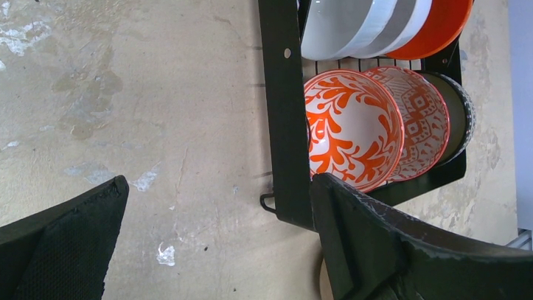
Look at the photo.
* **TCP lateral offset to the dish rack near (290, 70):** Right 4.9 centimetres.
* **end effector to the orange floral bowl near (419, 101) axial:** 15.4 centimetres.
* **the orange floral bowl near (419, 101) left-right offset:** Right 19.0 centimetres.
